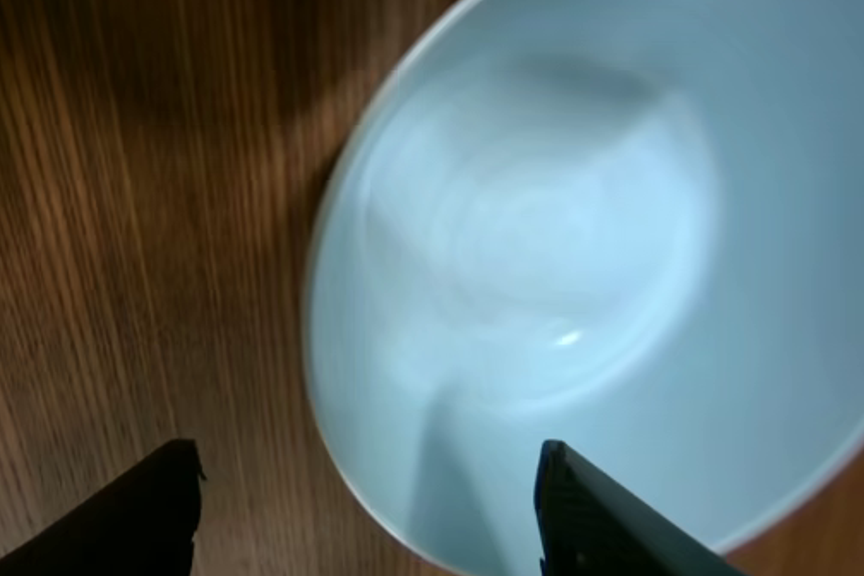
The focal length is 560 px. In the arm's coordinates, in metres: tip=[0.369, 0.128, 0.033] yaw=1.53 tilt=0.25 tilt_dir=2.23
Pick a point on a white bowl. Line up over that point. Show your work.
White bowl: at (616, 259)
Where the gripper would land: (361, 450)
Offset right in the picture: about 0.073 m
Offset up in the picture: about 0.022 m
Picture right, in the arm's axes = (cos(yaw), sin(yaw)) = (cos(1.53), sin(1.53)) = (0.041, 0.999)
Picture up, in the arm's axes = (-sin(yaw), cos(yaw)) = (-0.999, 0.041)
Move = offset right * picture right + offset up * picture up = 0.073 * (0.041, 0.999) + 0.022 * (-0.999, 0.041) = (-0.019, 0.074) m
Goal = tip + move = (0.369, 0.128) + (-0.019, 0.074) = (0.350, 0.202) m
Length of the move = sqrt((-0.019)^2 + 0.074^2) = 0.076 m
Lined up before moving (within 0.02 m)? 0.076 >= 0.02, so no
